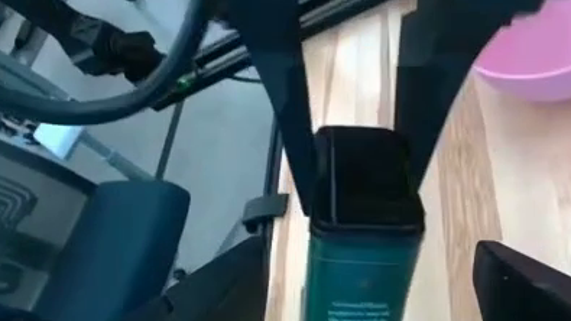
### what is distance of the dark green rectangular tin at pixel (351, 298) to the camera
Around 0.13 m

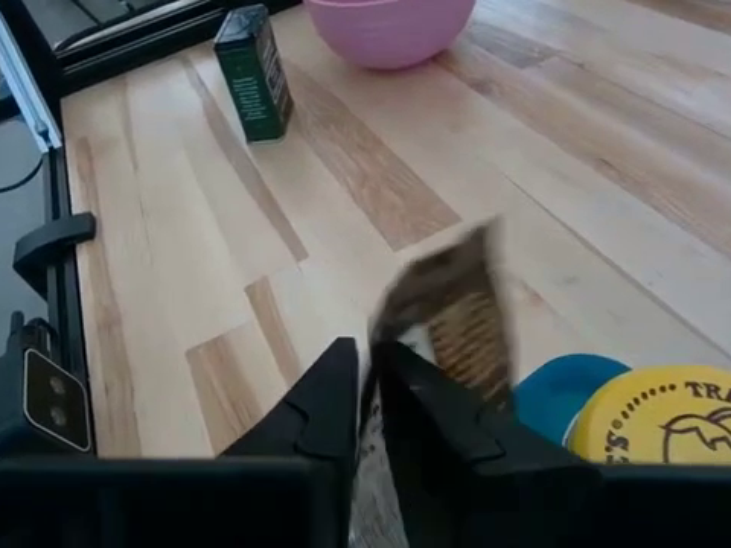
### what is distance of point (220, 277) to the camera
Around 0.30 m

